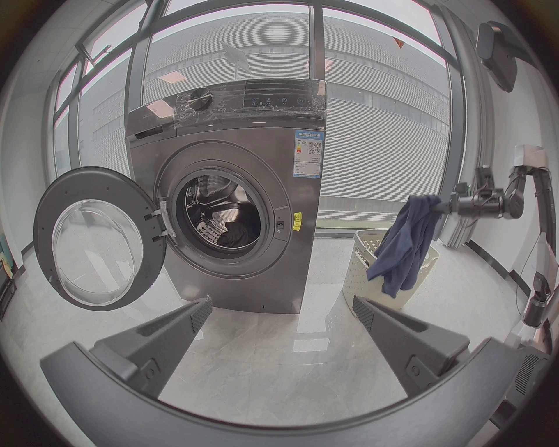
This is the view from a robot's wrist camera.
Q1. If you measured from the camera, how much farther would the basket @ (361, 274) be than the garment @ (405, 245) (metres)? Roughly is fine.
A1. 0.22 metres

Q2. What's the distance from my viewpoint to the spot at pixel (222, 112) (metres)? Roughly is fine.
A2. 0.28 metres

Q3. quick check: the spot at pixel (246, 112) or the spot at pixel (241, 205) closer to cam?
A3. the spot at pixel (246, 112)

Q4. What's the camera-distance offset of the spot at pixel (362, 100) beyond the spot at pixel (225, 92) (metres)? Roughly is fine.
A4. 0.55 metres

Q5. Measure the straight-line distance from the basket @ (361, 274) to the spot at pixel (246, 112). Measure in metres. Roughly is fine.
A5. 0.67 metres

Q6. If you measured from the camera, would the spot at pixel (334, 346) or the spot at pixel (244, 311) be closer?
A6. the spot at pixel (334, 346)

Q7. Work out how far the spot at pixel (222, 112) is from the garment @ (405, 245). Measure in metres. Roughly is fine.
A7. 0.57 metres

